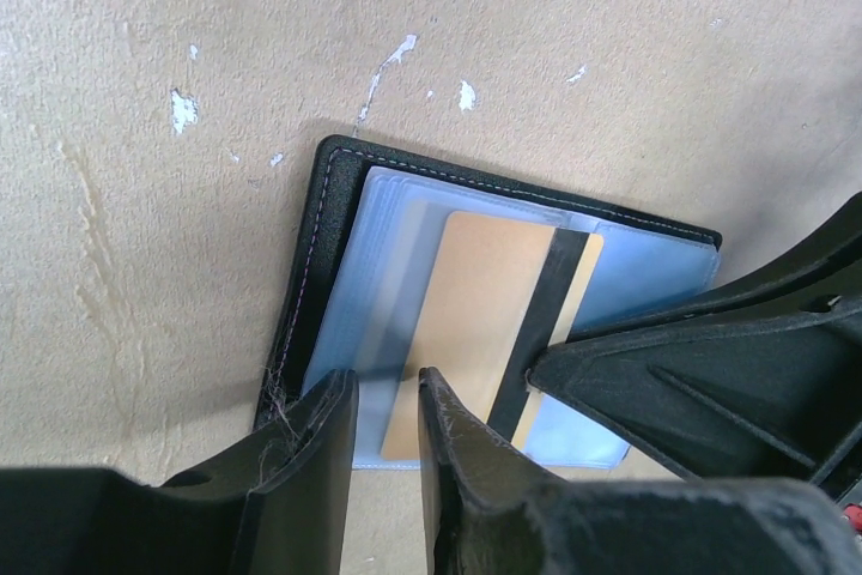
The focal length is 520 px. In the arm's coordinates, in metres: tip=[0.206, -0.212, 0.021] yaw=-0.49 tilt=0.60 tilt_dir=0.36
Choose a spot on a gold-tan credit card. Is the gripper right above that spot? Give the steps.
Gold-tan credit card: at (484, 312)
Where the gripper would land: (378, 370)
Error right in the picture ≈ 0.035 m
Error up in the picture ≈ 0.014 m
Picture right, in the arm's axes = (cos(yaw), sin(yaw)) = (cos(-0.49), sin(-0.49)) = (0.882, -0.471)
Picture up, in the arm's axes = (-sin(yaw), cos(yaw)) = (0.471, 0.882)
Move = error right × picture right + error up × picture up = 0.035 × (0.882, -0.471) + 0.014 × (0.471, 0.882) = (0.037, -0.004) m
New position = tip + move = (0.206, -0.212) + (0.037, -0.004) = (0.243, -0.216) m
Length of the move = √(0.037² + (-0.004)²) = 0.037 m
Lined up (within 0.02 m)? 0.037 ≥ 0.02, so no
